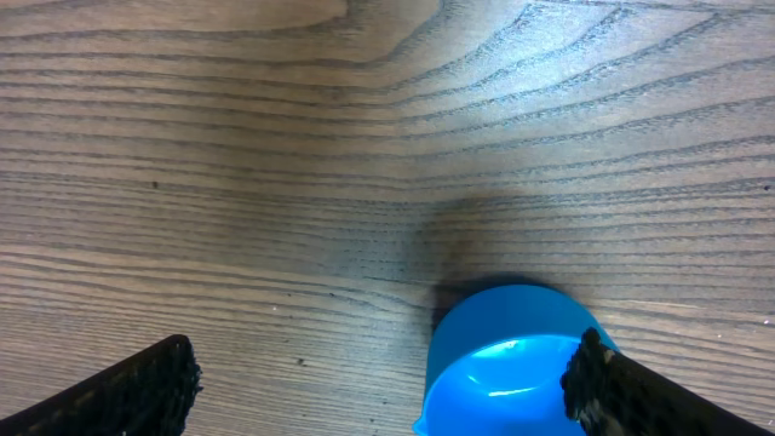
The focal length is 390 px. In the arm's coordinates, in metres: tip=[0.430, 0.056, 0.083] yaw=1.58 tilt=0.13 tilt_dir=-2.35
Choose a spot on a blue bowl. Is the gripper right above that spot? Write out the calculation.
Blue bowl: pixel (506, 337)
Spot straight below the gripper: (405, 225)
Offset right in the picture ≈ 0.041 m
Offset up in the picture ≈ -0.026 m
Picture right, in the arm's axes = (cos(yaw), sin(yaw)) = (cos(1.58), sin(1.58)) = (-0.009, 1.000)
Picture up, in the arm's axes = (-sin(yaw), cos(yaw)) = (-1.000, -0.009)
Move = offset right × picture right + offset up × picture up = 0.041 × (-0.009, 1.000) + (-0.026) × (-1.000, -0.009) = (0.026, 0.041) m
Goal = tip + move = (0.430, 0.056) + (0.026, 0.041) = (0.456, 0.097) m
Distance to move = √(0.026² + 0.041²) = 0.049 m
Lined up (within 0.02 m)? 0.049 ≥ 0.02, so no
